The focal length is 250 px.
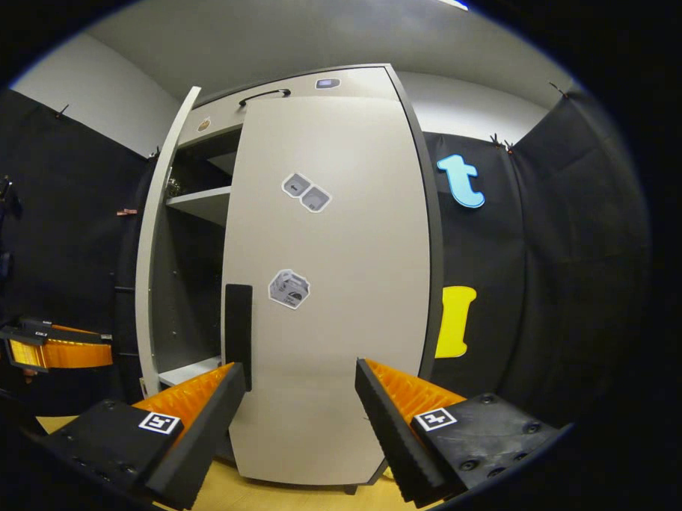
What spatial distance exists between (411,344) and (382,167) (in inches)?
8.54

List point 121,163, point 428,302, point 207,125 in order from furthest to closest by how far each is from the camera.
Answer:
point 121,163 → point 207,125 → point 428,302

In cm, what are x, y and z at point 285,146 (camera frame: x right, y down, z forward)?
(-6.1, -14.9, 25.1)

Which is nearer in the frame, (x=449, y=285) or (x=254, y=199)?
(x=254, y=199)

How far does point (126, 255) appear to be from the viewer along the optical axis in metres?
0.83

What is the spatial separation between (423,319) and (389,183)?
0.17 meters

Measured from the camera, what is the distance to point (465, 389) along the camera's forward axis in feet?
2.33

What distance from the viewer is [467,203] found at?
0.83 meters

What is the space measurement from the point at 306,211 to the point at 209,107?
491 mm

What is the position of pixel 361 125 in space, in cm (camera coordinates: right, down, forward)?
(3.5, -18.7, 26.1)

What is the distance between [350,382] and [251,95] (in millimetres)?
618

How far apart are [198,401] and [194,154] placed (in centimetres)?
61.7

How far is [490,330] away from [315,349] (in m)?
0.83

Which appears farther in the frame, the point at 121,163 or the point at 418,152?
the point at 121,163

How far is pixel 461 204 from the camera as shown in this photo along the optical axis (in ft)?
2.74

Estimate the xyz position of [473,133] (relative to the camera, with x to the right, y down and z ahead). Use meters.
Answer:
(0.718, -0.687, 0.918)

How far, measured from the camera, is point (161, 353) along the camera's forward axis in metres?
0.37

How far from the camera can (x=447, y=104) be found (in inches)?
39.85

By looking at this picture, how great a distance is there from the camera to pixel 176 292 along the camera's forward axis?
44.1 cm

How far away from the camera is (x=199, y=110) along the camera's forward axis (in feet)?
1.38

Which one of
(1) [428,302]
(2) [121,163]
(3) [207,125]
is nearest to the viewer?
(1) [428,302]

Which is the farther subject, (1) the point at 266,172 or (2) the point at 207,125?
(2) the point at 207,125

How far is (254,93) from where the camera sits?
38.9 cm
